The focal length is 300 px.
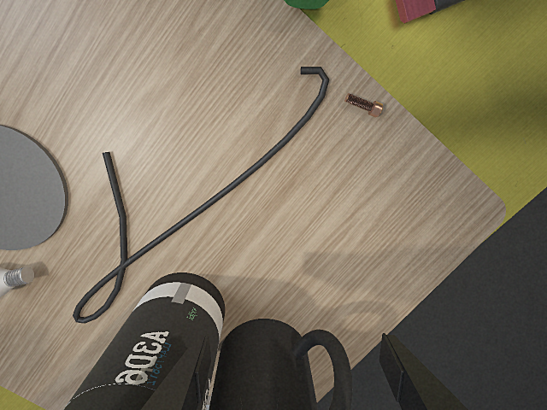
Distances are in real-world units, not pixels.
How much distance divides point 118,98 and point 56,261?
12.8cm

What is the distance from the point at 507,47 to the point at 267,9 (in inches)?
6.09

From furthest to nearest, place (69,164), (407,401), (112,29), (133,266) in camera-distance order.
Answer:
(133,266) → (69,164) → (112,29) → (407,401)

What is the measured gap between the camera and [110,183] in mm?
205

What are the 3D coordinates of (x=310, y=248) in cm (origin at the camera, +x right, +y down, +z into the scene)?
(2.8, 3.3, 22.6)

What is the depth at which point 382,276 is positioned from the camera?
0.234 metres

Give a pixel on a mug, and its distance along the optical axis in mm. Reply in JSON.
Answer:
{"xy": [276, 369], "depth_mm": 192}

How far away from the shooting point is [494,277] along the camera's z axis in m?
1.003

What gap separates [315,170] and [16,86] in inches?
7.83

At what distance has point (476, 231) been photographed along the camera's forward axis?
0.226m

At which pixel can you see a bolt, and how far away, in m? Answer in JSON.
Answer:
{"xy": [365, 104], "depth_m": 0.194}

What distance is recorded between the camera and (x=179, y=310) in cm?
18.5

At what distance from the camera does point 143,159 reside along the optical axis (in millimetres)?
206

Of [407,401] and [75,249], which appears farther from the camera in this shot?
[75,249]

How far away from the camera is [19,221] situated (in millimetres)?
211

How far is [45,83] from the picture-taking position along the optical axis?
0.192 meters

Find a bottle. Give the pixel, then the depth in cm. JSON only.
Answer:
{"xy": [154, 343], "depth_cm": 15.5}

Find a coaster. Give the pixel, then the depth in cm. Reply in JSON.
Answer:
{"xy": [28, 191], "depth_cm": 20.6}

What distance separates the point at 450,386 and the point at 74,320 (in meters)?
1.322

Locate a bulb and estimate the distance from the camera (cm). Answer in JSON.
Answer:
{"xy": [14, 278], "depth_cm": 20.8}

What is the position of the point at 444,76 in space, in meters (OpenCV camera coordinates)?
(0.112, -0.084, 0.199)

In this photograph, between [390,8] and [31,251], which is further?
[31,251]
